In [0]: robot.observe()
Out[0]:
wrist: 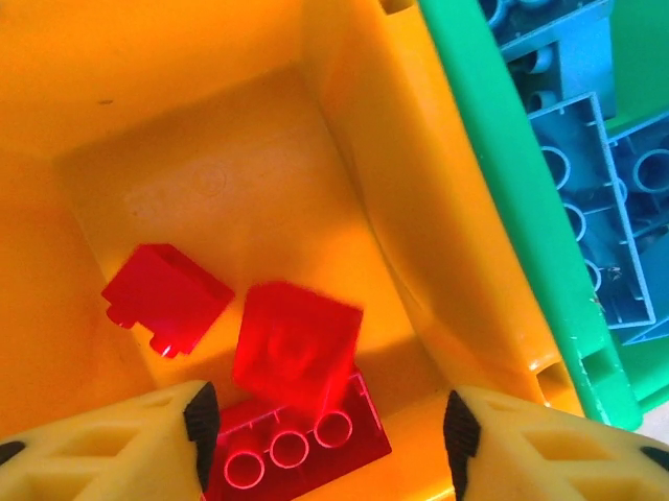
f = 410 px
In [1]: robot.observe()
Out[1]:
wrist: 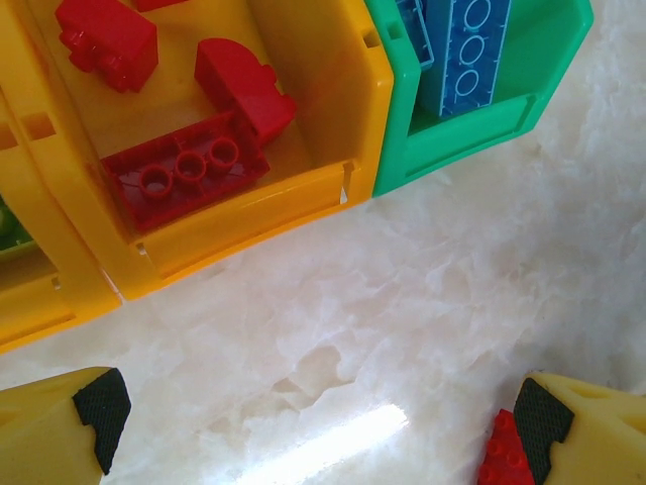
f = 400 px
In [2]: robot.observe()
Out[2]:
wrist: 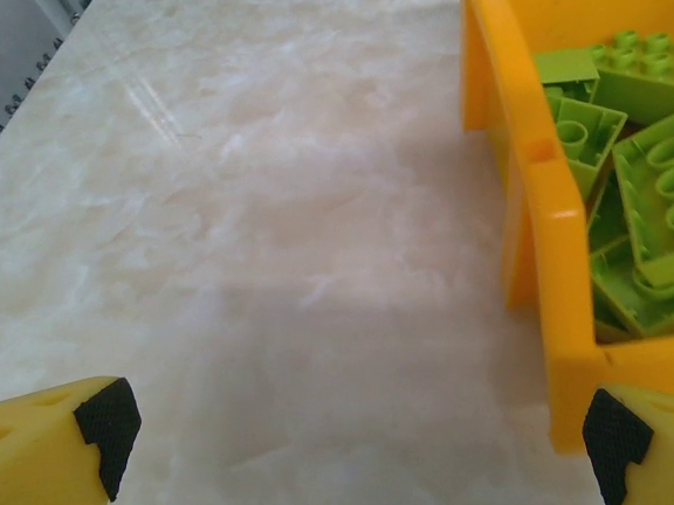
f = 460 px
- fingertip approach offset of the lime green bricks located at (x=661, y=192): 5.9 centimetres
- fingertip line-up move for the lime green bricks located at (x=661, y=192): 9.0 centimetres right, 2.4 centimetres up
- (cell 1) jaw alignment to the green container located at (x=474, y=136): 8.4 centimetres right, 3.1 centimetres up
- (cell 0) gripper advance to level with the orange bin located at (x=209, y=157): 8.2 centimetres
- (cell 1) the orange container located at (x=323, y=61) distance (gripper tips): 13.6 centimetres
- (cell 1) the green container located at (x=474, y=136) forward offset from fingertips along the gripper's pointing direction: 14.9 centimetres
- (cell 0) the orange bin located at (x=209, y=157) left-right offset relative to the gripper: 4.5 centimetres left
